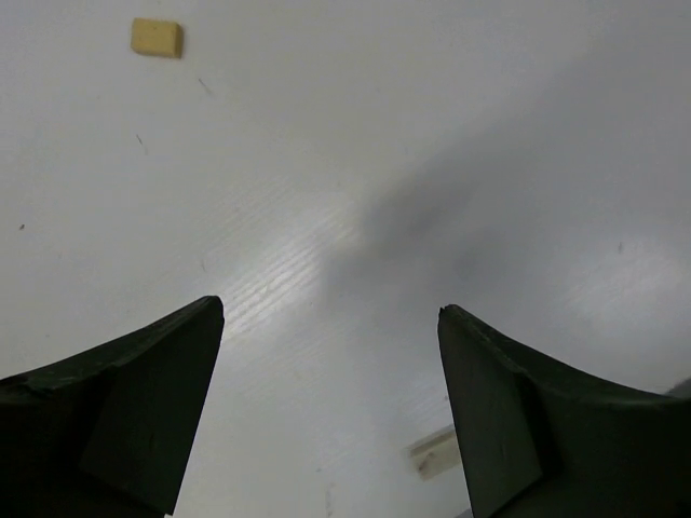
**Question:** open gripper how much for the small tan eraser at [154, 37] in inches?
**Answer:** 1.0 inches

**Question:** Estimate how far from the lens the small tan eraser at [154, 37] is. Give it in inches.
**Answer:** 11.8 inches

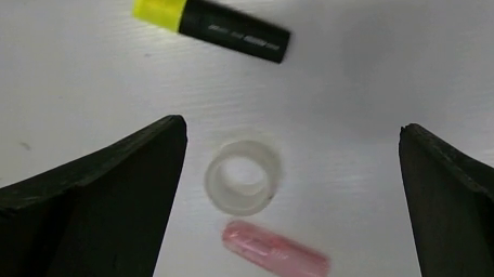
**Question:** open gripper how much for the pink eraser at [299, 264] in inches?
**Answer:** 1.1 inches

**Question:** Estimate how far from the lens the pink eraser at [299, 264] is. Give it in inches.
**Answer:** 12.8 inches

